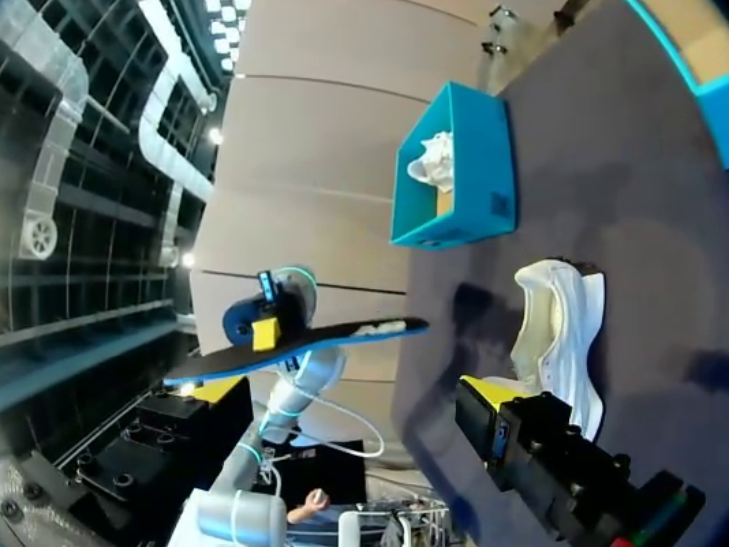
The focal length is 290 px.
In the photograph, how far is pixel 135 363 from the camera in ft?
14.922

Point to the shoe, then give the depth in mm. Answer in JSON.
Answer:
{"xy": [561, 319], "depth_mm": 265}

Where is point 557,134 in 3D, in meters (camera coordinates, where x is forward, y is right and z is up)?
(0.359, 0.325, 0.233)

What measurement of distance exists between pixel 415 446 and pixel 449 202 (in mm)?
734

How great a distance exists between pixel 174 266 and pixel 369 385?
583.5 cm

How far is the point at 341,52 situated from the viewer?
5.166ft

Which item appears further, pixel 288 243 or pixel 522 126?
pixel 288 243

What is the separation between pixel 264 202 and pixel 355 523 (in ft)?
7.642

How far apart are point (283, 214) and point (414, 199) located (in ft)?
4.010

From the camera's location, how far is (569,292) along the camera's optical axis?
274 mm

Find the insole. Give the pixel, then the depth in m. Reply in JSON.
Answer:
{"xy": [310, 343], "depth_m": 0.245}

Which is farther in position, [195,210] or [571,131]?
[195,210]

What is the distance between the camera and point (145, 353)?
4874mm

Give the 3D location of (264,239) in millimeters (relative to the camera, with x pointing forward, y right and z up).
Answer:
(1745, -637, 219)

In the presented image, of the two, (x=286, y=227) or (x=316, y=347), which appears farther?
(x=286, y=227)

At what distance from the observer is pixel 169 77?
11.392 ft

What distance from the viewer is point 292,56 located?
1.543 metres

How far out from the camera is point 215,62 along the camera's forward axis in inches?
175.67

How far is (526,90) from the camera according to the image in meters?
0.423
